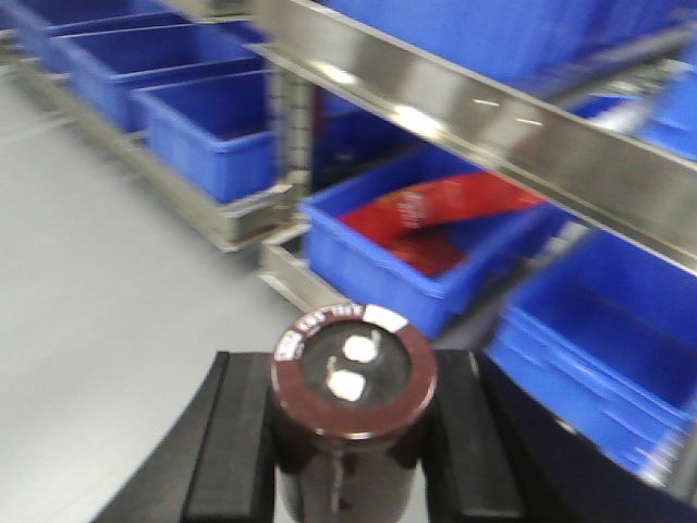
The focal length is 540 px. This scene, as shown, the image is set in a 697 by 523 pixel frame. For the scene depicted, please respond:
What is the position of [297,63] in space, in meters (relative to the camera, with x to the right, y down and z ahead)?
(-0.086, -0.329, 0.996)

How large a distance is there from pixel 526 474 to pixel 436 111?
0.724m

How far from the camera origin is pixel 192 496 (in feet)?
0.243

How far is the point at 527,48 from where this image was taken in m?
0.723

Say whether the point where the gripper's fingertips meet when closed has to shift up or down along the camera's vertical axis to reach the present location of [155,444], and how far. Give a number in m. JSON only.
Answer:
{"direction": "down", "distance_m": 0.228}

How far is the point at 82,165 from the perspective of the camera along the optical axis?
2.016 meters

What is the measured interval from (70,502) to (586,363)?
991mm

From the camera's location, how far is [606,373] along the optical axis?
0.895 metres

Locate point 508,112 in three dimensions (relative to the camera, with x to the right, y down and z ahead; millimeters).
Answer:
(199, -164, 679)

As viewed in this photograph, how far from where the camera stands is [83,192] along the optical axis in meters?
1.888

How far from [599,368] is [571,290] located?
0.360m

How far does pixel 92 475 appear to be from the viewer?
1065 mm

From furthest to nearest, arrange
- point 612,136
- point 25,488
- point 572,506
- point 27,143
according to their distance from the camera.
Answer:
point 27,143 → point 25,488 → point 612,136 → point 572,506

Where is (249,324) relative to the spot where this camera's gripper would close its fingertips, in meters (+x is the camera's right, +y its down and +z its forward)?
(-0.238, 0.163, 1.249)

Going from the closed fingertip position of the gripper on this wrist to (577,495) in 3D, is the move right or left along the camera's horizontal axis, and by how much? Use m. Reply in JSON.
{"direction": "right", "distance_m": 0.031}

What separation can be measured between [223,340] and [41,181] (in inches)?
39.30

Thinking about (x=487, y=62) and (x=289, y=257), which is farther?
(x=289, y=257)

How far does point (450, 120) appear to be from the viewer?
756 millimetres

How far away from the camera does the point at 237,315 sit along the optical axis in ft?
4.487

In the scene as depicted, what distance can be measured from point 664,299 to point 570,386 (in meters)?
0.400

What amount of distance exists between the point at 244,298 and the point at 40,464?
55.2 centimetres

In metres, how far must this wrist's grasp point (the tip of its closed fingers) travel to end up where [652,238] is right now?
0.567

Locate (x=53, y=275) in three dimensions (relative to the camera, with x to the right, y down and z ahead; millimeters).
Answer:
(-686, 67, 1315)

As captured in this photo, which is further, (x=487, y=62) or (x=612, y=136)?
(x=487, y=62)

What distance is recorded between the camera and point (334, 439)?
85 mm

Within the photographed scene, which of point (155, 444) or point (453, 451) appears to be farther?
point (155, 444)

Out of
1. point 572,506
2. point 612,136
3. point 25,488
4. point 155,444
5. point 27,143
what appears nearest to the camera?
point 572,506
